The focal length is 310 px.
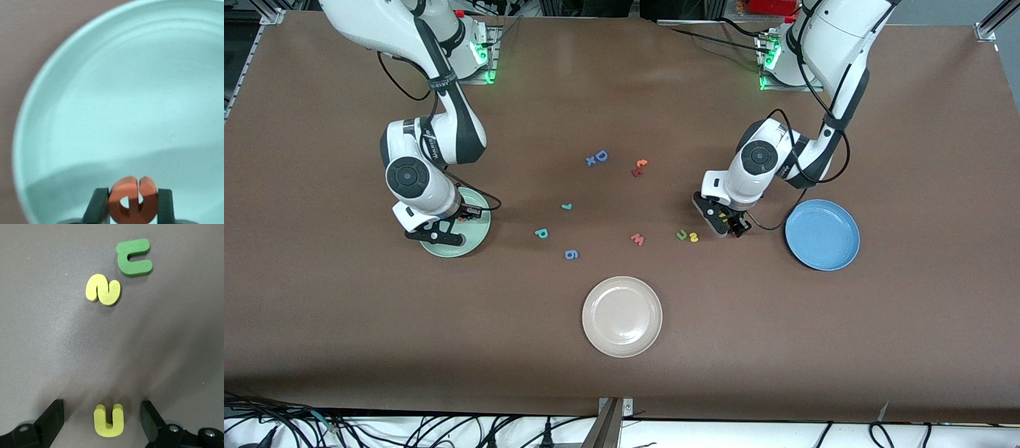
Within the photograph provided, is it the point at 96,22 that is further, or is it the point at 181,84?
the point at 181,84

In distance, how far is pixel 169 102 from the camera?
19.7cm

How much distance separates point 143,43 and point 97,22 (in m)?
0.037

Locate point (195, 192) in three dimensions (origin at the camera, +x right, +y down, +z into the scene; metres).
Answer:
(0.060, 0.058, 0.217)

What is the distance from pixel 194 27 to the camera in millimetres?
179

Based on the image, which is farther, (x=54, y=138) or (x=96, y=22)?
(x=54, y=138)

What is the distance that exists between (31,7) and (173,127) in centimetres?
11.5

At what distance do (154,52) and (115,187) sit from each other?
84mm

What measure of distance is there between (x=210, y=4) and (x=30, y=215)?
161 millimetres

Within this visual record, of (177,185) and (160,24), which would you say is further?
(177,185)

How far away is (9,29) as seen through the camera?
0.617 ft

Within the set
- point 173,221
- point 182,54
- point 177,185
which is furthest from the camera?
point 177,185

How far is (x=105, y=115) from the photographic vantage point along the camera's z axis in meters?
0.198

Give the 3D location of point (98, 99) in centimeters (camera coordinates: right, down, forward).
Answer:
(-0.8, -0.8, 19.4)

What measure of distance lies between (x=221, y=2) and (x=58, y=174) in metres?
0.143

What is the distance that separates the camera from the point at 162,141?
0.205m

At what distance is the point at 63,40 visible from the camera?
0.190 meters

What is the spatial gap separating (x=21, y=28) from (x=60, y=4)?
1.05 inches

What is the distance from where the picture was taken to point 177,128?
20.3cm

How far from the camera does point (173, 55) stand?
18.8 centimetres

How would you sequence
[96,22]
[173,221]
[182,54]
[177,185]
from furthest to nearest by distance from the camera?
[177,185] > [182,54] > [96,22] > [173,221]

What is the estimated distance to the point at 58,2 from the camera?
18.4 cm

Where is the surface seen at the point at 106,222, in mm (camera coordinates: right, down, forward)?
(-2, 55, 158)
